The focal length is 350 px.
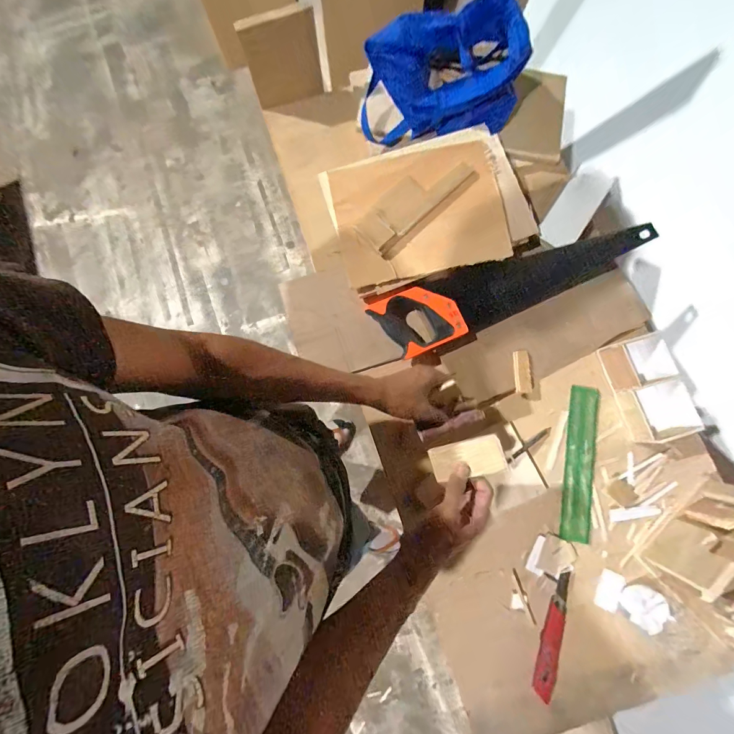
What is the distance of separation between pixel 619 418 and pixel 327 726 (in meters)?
0.582

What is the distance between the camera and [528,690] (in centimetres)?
53.1

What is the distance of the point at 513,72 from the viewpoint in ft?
1.812

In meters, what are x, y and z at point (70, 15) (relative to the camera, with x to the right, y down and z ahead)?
(-0.953, -1.129, 1.125)

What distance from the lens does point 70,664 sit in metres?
0.140

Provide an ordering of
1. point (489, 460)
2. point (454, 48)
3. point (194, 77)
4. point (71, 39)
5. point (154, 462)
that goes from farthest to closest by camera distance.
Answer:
point (194, 77), point (71, 39), point (454, 48), point (489, 460), point (154, 462)

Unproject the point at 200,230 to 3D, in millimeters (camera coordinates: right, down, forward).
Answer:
(-666, -544, 1400)

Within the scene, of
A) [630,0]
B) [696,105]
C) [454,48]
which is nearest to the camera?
[454,48]

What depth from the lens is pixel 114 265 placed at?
4.690ft

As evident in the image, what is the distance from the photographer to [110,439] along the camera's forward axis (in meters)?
0.196

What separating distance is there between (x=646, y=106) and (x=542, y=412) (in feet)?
2.493

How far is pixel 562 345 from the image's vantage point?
0.602m

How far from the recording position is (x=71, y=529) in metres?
0.160

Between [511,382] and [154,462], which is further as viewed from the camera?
[511,382]

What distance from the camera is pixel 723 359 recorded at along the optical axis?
792mm

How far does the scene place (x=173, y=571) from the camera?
0.202 meters

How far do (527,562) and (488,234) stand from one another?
0.542 m

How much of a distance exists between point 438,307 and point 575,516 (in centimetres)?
40.2

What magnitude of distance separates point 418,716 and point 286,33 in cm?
178.6

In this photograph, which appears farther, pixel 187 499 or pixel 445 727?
pixel 445 727

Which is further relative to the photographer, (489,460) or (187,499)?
(489,460)

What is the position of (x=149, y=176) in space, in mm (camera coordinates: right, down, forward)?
(-833, -729, 1342)

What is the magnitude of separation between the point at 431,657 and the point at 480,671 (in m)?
0.815
